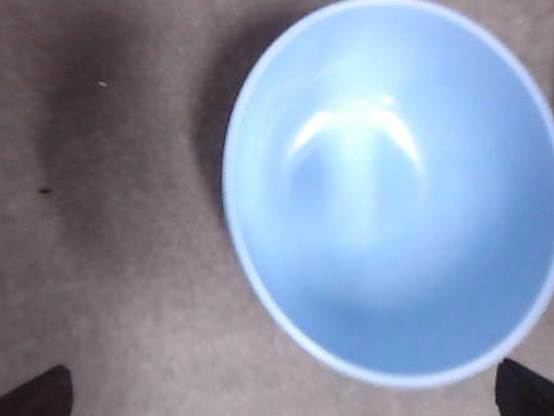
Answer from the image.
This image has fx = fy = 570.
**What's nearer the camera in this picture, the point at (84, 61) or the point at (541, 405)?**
the point at (541, 405)

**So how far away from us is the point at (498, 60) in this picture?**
~22.9cm

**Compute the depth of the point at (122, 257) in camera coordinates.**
~22.3cm

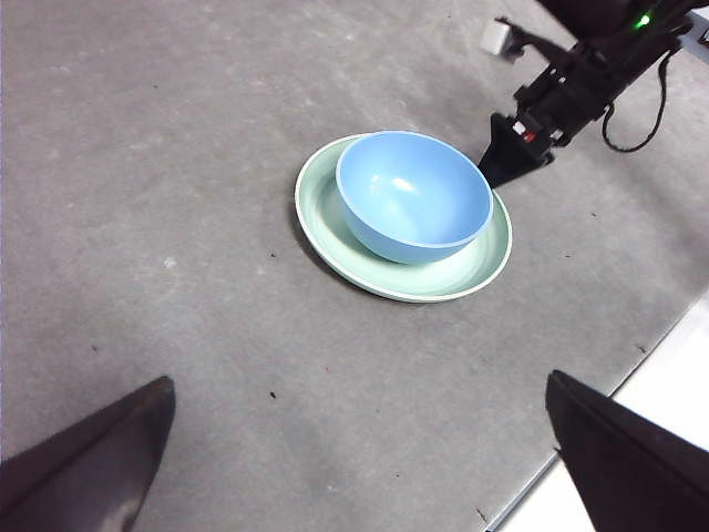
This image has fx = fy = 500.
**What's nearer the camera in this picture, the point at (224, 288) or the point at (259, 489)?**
the point at (259, 489)

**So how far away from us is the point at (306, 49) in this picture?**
~61.8cm

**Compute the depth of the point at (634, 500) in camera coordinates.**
~8.8cm

